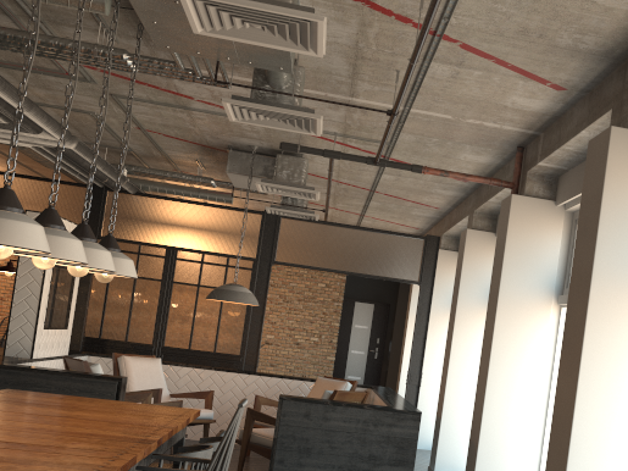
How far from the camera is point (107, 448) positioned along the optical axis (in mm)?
4547

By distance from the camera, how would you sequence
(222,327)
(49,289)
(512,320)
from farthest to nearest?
1. (222,327)
2. (49,289)
3. (512,320)

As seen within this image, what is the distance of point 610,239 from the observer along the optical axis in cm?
518

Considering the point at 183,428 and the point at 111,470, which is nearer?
the point at 111,470

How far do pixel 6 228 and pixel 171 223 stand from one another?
8716 millimetres

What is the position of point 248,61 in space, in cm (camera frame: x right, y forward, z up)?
(-34, 615, 98)

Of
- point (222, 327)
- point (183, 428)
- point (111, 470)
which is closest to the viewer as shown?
point (111, 470)

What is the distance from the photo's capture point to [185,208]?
12.8 metres

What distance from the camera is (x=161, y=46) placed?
20.3ft

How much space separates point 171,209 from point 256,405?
297 centimetres

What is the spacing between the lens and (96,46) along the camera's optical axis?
6.74 m

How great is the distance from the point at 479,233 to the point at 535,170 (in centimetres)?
290

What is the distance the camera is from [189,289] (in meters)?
13.8

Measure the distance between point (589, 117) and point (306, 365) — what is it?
1171cm

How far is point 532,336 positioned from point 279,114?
2.70 m

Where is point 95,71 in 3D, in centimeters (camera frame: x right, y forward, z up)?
(-155, 834, 120)

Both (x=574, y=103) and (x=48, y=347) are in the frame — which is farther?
(x=48, y=347)

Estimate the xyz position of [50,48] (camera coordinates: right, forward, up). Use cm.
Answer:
(-151, 677, 110)

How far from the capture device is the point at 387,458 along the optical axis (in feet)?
27.6

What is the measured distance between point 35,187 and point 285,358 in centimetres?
585

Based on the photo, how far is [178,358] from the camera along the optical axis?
45.0 feet

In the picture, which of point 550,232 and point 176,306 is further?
point 176,306

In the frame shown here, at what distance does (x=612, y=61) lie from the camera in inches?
219
